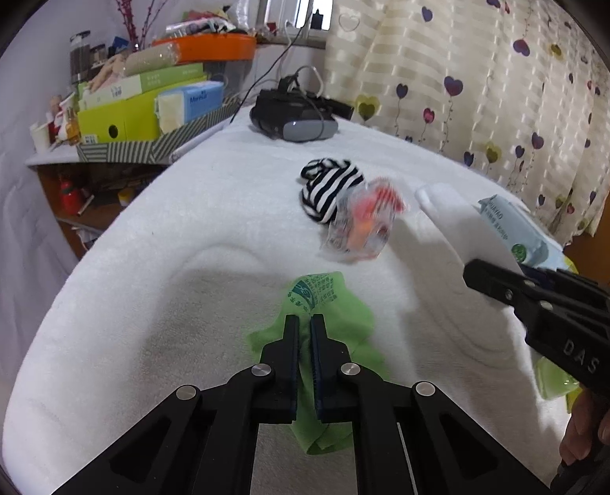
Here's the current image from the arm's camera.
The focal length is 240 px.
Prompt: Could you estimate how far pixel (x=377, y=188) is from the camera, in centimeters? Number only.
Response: 18.3

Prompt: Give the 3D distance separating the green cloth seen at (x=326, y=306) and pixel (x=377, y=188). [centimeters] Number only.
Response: 10.5

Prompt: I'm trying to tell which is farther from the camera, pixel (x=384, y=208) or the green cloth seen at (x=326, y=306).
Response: pixel (x=384, y=208)

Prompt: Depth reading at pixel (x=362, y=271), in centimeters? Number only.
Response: 18.4

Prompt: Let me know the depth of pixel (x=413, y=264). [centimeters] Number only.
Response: 20.1

